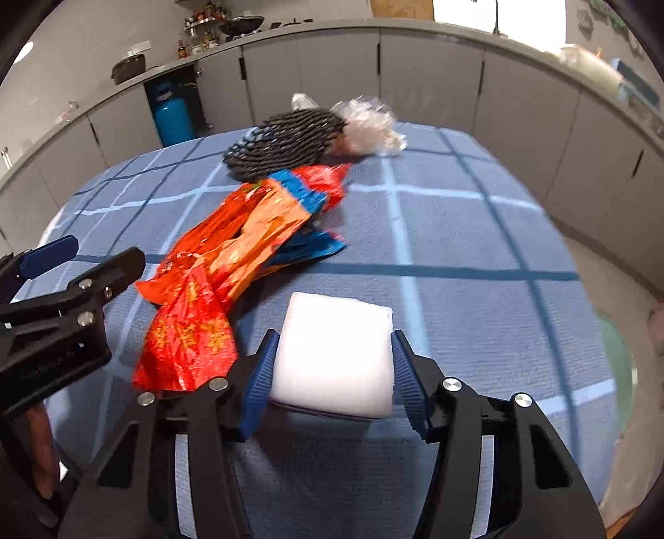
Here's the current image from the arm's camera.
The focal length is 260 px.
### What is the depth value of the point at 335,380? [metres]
0.102m.

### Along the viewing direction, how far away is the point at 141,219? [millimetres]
About 248mm from the camera.

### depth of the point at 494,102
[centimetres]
Approximately 69.9cm.

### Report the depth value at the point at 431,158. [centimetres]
The camera is 28.9cm from the point at 431,158.

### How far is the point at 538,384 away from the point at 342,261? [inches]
roughly 6.4in

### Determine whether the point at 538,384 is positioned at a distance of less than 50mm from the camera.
no

